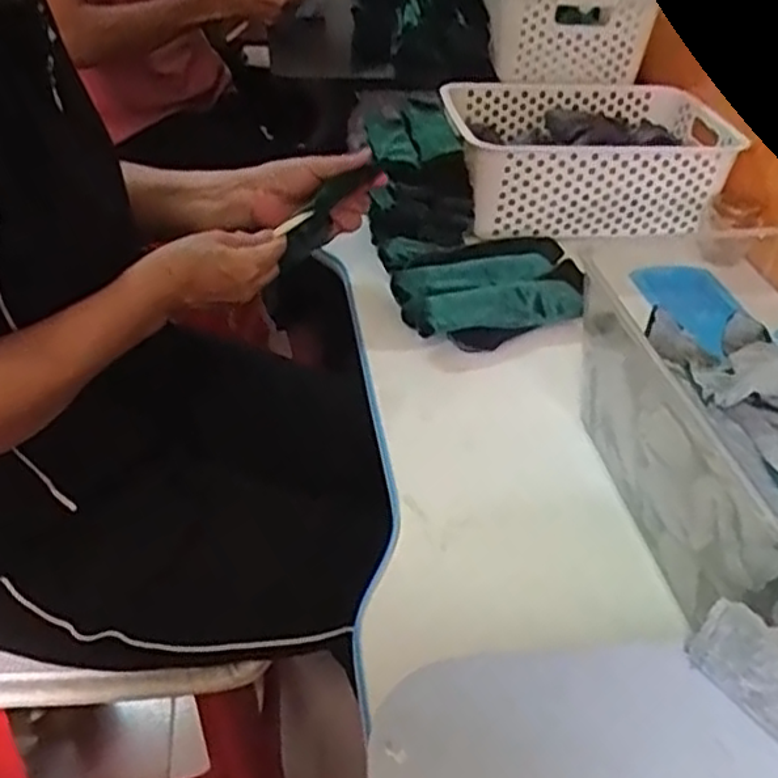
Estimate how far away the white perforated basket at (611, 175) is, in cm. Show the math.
Edges: (460, 137), (748, 139)
Real size ≈ 33.1 cm
Size in pixels = √((748 - 460)² + (139 - 137)²) = 288 px
Focal length ≈ 800 px
Depth = focal length × real size / size in pixels = 800 × 33.1 / 288 = 91.9 cm
